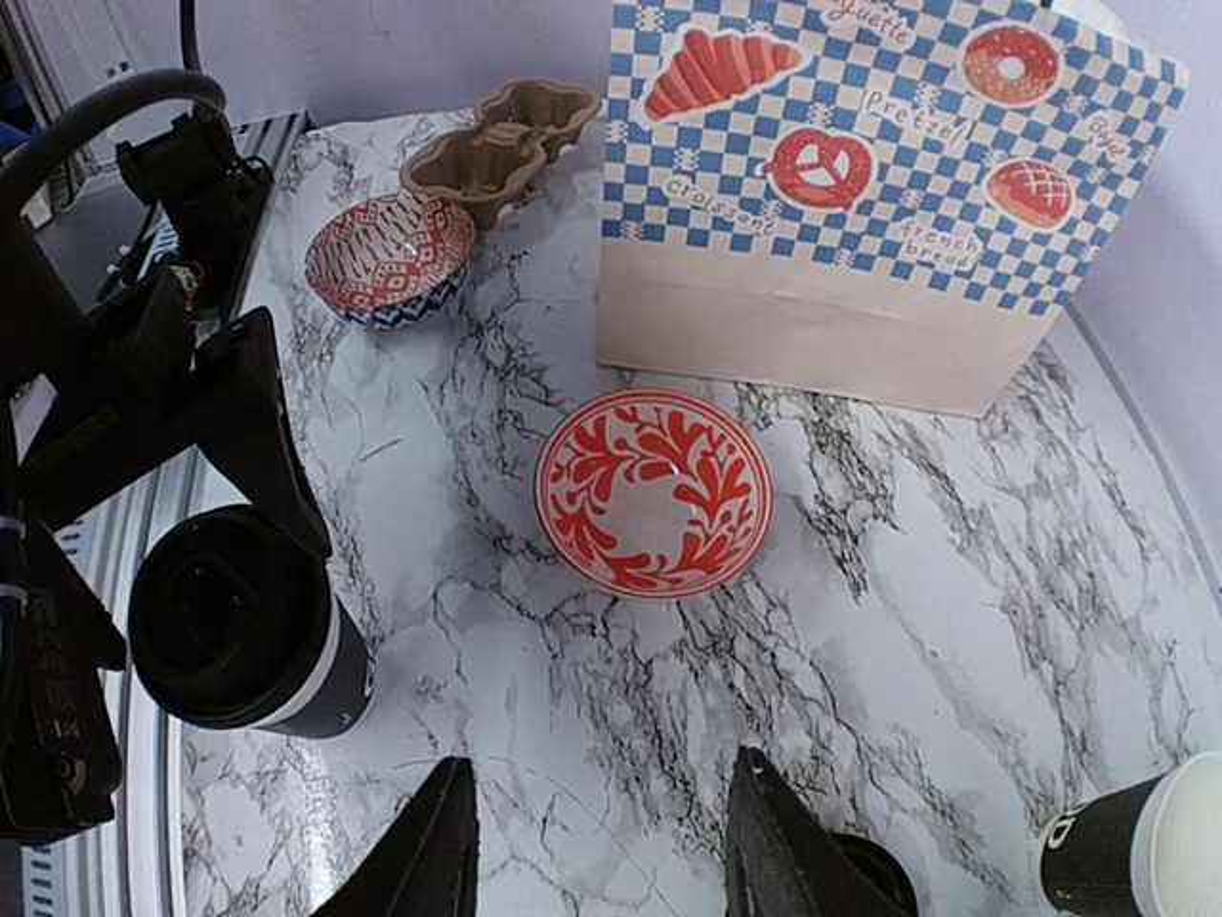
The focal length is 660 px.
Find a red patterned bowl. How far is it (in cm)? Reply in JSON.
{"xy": [652, 482], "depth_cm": 36.2}
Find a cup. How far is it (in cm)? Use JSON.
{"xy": [243, 635], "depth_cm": 19.2}
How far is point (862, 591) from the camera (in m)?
0.348
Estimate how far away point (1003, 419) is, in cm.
41.8
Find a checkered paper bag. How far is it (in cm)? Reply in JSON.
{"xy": [863, 195], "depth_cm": 29.6}
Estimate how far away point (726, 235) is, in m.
0.332
